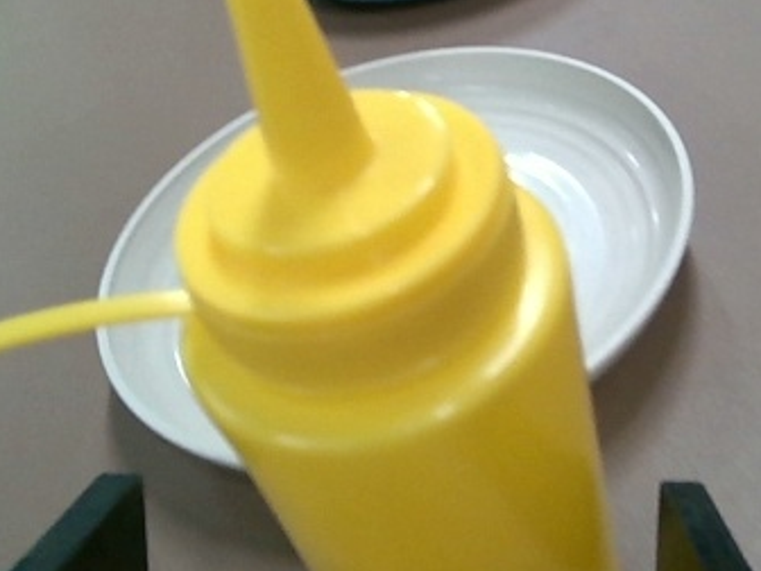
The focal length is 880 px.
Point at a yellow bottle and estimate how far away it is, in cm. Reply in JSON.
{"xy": [383, 356], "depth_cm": 8.4}
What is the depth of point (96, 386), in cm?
29.8
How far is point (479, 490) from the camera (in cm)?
9.6
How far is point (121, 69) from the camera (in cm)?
48.6
